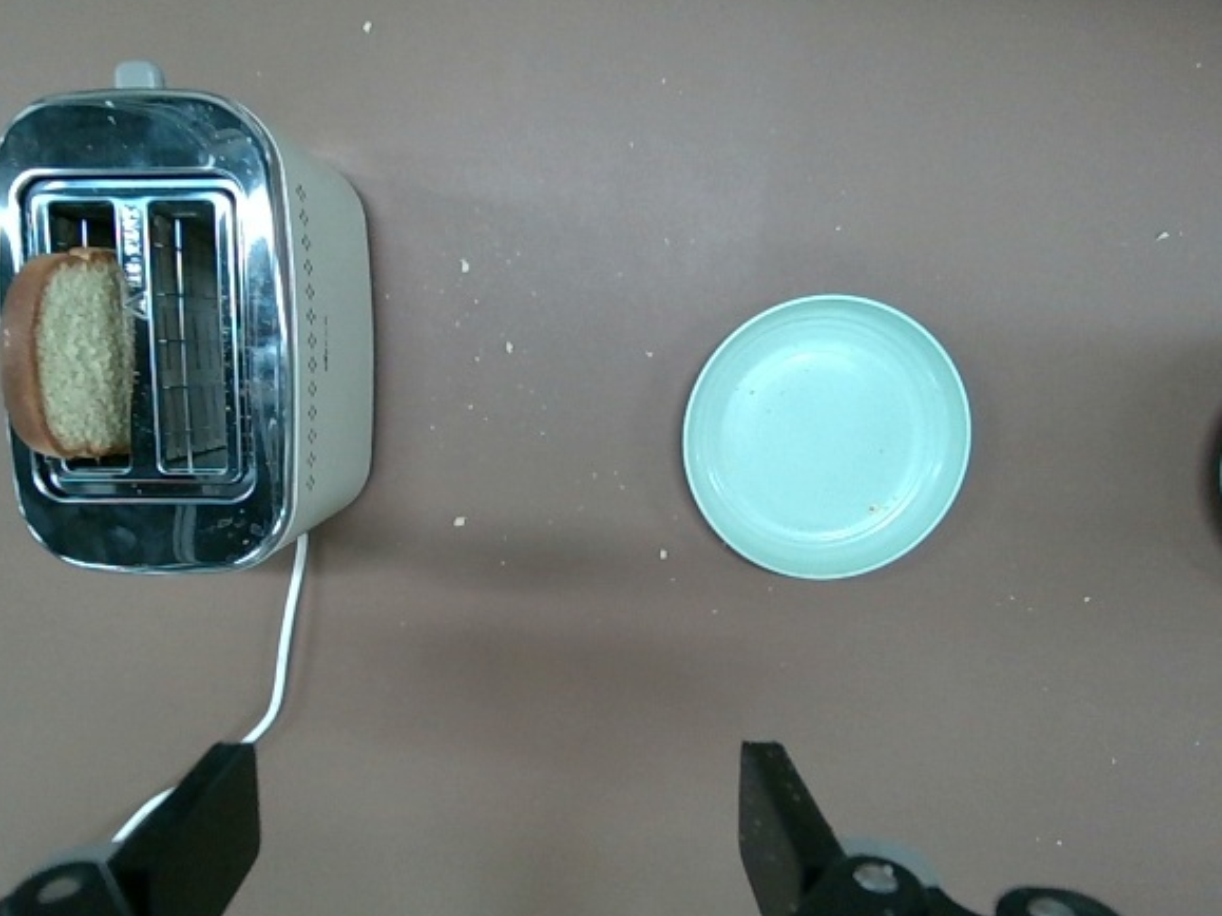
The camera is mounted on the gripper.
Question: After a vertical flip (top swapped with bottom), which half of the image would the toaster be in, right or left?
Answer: left

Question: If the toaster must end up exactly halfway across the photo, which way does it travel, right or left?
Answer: right

